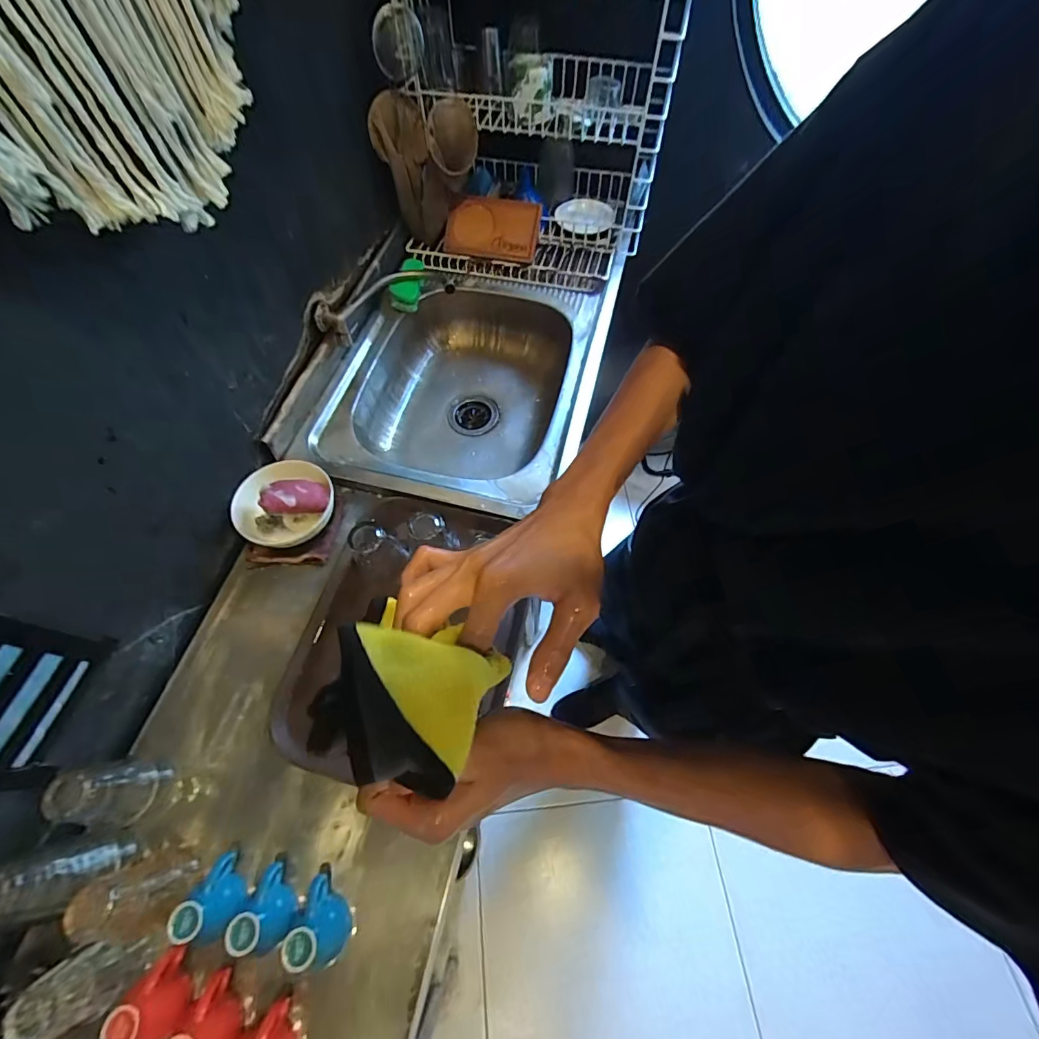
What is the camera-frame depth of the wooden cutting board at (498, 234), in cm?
101.2
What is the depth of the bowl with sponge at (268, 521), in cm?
71.4
